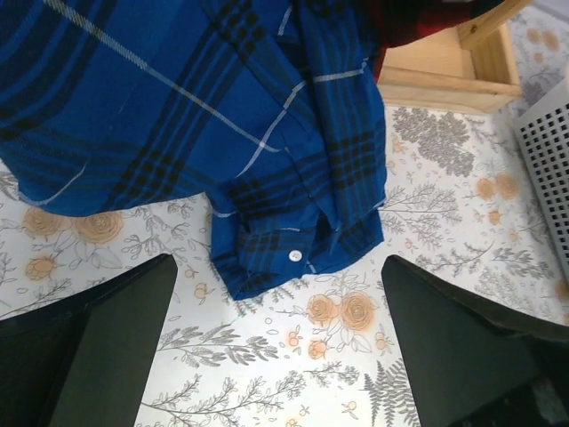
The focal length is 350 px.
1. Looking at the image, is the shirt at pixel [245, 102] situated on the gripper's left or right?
left
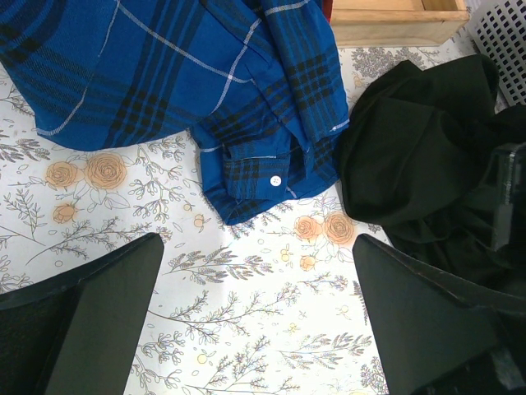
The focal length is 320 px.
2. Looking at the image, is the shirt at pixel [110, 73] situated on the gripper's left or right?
left
